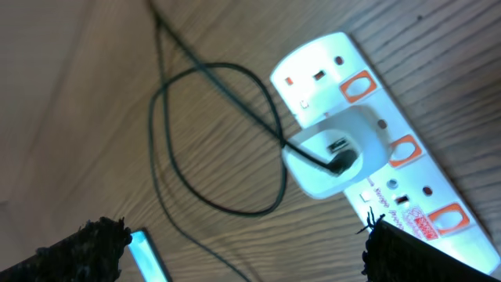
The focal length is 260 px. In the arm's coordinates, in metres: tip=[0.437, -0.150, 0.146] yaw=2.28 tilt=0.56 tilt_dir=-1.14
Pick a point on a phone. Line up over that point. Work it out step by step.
Phone: pixel (142, 247)
Going straight down, the gripper lands at: (321, 157)
Offset right in the picture ≈ -0.310 m
Offset up in the picture ≈ -0.246 m
Picture right, in the arm's axes = (cos(yaw), sin(yaw)) = (cos(2.28), sin(2.28)) = (-0.651, 0.759)
Picture up, in the arm's axes = (-sin(yaw), cos(yaw)) = (-0.759, -0.651)
Move = offset right × picture right + offset up × picture up = -0.310 × (-0.651, 0.759) + (-0.246) × (-0.759, -0.651) = (0.389, -0.075) m
Goal = tip + move = (0.437, -0.150) + (0.389, -0.075) = (0.826, -0.225) m
Length of the move = √(0.389² + (-0.075)²) = 0.396 m
Lined up before the move (within 0.02 m)? 0.396 ≥ 0.02, so no
